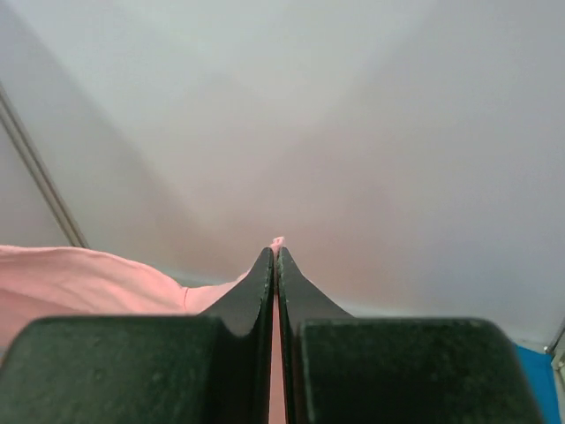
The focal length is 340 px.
Work out how far the surface at (158, 75) is from the surface at (363, 65). Report lengths in millimeters. Answer in a sentence.

The surface at (158, 75) and the surface at (363, 65) are 357 mm apart.

Work out how far the surface at (96, 132) is from the surface at (41, 167). Report lengths in millimeters. Answer in a sentence.

The surface at (96, 132) and the surface at (41, 167) are 247 mm apart.

Work out how far the surface at (24, 405) is from the surface at (190, 261). Report lengths in millimeters. Answer in a sentence.

The surface at (24, 405) and the surface at (190, 261) are 890 mm apart.

At what distance from the camera does the surface at (96, 132) appear? Report lengths in millimeters. Answer in a sentence.

In camera coordinates, the surface at (96, 132) has a depth of 733 mm.

which is deeper the surface at (24, 405) or the surface at (174, 56)
Answer in a sentence.

As for the surface at (24, 405) and the surface at (174, 56), the farther away is the surface at (174, 56).

How far off is the surface at (41, 167) from whoever took this picture? Report lengths in millimeters. Answer in a sentence.

Along the camera's viewing axis, the surface at (41, 167) is 854 mm out.

For the surface at (363, 65) and the surface at (190, 261), which is farther from the camera? Answer in a sentence.

Between the surface at (190, 261) and the surface at (363, 65), the one that lies farther from the camera is the surface at (190, 261).

More than 300 mm between the camera and the surface at (158, 75)? Return a boolean.

true

